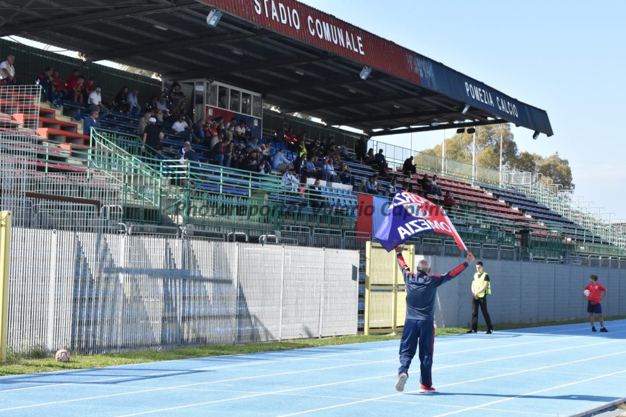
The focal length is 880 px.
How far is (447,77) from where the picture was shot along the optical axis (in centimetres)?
3412

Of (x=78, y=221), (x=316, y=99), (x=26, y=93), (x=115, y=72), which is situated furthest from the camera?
(x=316, y=99)

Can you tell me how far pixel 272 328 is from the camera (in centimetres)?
1872

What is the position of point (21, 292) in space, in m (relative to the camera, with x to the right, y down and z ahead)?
(-4.48, 1.30, 13.55)

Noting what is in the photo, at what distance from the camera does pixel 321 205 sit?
2670cm

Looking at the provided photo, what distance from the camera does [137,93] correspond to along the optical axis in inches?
1189

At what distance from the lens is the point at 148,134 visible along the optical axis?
24.1 metres

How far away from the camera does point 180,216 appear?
20156mm

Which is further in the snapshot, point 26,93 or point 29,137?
point 26,93

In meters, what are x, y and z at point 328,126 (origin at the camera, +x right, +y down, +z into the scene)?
(0.74, -3.92, 41.91)

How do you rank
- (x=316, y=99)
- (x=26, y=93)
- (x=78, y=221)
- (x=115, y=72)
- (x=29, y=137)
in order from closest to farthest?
(x=78, y=221)
(x=29, y=137)
(x=26, y=93)
(x=115, y=72)
(x=316, y=99)

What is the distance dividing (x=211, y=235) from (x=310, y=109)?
1837cm

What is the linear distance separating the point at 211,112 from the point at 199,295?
15.7 metres

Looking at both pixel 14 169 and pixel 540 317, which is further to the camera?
pixel 540 317

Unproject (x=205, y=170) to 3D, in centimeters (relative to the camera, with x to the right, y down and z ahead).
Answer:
(-277, -99, 2262)

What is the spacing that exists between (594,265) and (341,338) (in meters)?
20.1

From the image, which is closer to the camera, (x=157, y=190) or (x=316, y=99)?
(x=157, y=190)

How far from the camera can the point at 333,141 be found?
39.9 meters

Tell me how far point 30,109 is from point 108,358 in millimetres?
9738

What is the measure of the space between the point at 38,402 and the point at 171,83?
22470mm

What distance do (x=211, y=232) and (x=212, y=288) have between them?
285 cm

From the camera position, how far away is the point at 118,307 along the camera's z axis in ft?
49.8

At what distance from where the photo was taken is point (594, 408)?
36.9ft
